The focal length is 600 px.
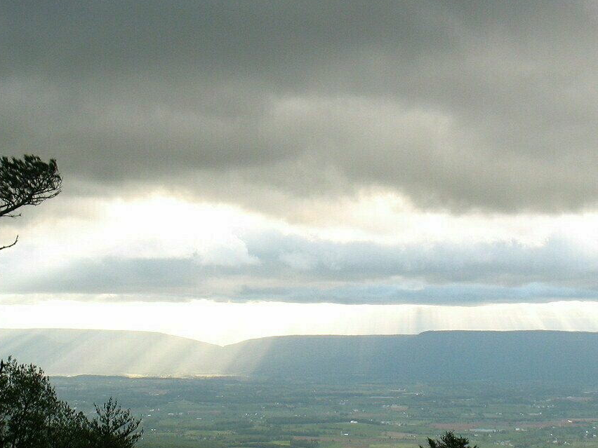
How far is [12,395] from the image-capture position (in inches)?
333

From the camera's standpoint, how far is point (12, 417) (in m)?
21.7

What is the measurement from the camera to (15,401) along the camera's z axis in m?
8.68

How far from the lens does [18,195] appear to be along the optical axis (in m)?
9.80

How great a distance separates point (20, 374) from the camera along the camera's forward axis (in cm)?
2323

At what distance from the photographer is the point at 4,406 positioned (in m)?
9.56
